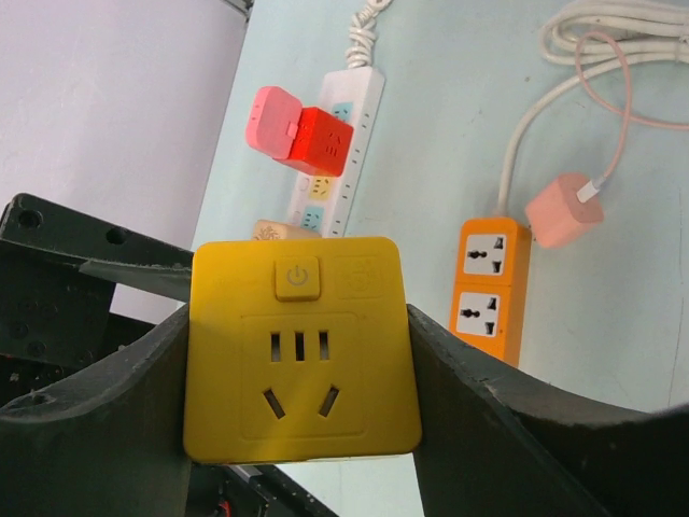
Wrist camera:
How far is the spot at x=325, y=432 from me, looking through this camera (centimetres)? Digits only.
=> 11.1
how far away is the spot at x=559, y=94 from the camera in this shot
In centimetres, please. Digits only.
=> 39.6
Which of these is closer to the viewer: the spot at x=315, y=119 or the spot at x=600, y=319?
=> spot at x=600, y=319
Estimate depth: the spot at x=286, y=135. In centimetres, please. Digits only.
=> 48.3
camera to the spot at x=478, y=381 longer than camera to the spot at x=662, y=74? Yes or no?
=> no
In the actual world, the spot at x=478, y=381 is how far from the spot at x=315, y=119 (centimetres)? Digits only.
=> 43.6
